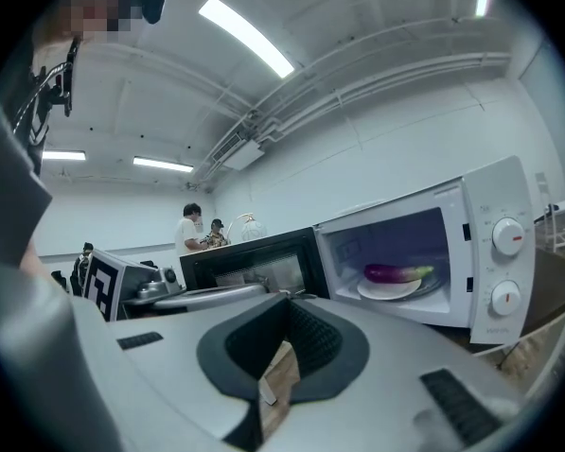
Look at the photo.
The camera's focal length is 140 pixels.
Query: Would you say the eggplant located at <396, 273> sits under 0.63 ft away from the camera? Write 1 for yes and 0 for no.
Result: 0
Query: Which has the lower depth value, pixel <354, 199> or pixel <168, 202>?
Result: pixel <354, 199>
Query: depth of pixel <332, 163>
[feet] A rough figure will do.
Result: 7 ft
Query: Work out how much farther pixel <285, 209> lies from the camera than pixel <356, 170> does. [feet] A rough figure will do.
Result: 3 ft
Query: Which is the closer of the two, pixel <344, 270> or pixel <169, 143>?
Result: pixel <344, 270>
